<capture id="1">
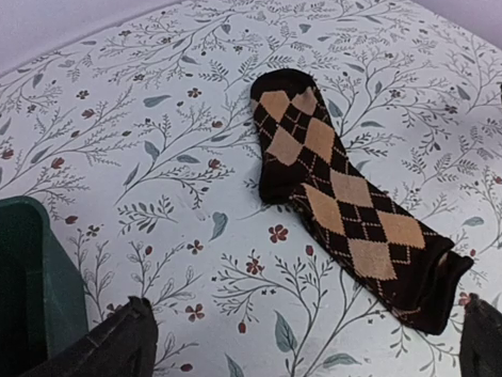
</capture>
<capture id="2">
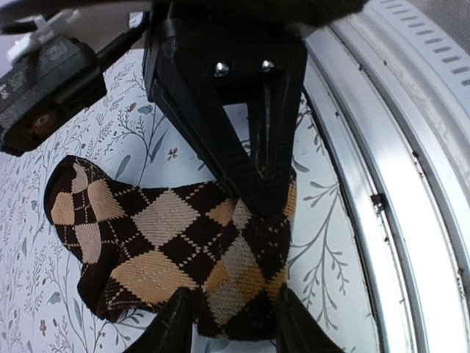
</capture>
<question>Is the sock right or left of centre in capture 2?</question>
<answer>Left</answer>
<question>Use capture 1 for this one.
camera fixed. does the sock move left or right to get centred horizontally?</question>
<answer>Left</answer>
